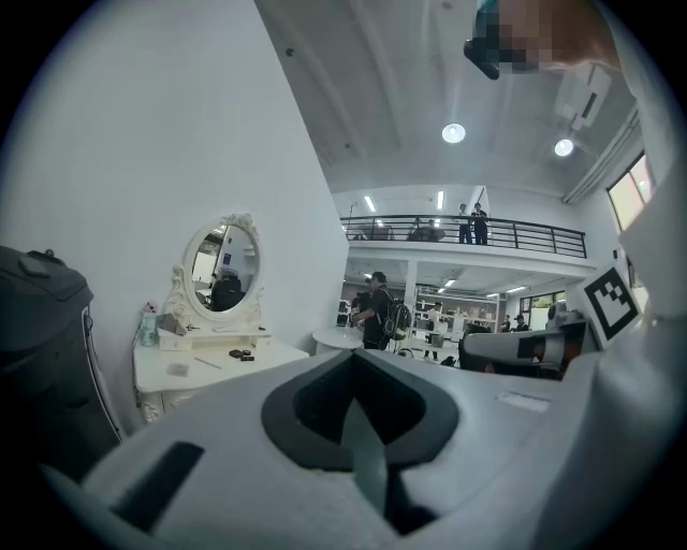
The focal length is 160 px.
> how far away is the spot at pixel (x=272, y=212) from the camera in this shot
Answer in a sentence.
The camera is separated from the spot at pixel (x=272, y=212) by 118 centimeters.
> Between the spot at pixel (x=374, y=213) and the spot at pixel (x=257, y=347), which is nearer the lens? Answer in a sentence.
Of the two, the spot at pixel (x=257, y=347) and the spot at pixel (x=374, y=213), the one nearest the camera is the spot at pixel (x=257, y=347).
> Tell me: the spot at pixel (x=325, y=332) or the spot at pixel (x=334, y=258), which is nearer the camera? Answer in a sentence.
When the spot at pixel (x=325, y=332) and the spot at pixel (x=334, y=258) are compared by distance to the camera, the closer is the spot at pixel (x=325, y=332).
> Tell me how far into the scene the spot at pixel (x=247, y=323) sits, measured from the camera. Answer in a sentence.
Measured from the camera, the spot at pixel (x=247, y=323) is 105 centimeters away.
> Estimate depth: the spot at pixel (x=406, y=131). Tell me briefly.
The spot at pixel (x=406, y=131) sits 320 centimeters from the camera.
> Distance of the spot at pixel (x=374, y=213) relative to the spot at pixel (x=272, y=212)? Answer in a sentence.
In the real scene, the spot at pixel (x=272, y=212) and the spot at pixel (x=374, y=213) are separated by 497 centimeters, point to point.
> Please give distance of the spot at pixel (x=257, y=347) from the spot at pixel (x=334, y=258). Answer in a sentence.
From the spot at pixel (x=257, y=347) to the spot at pixel (x=334, y=258) it is 152 centimeters.
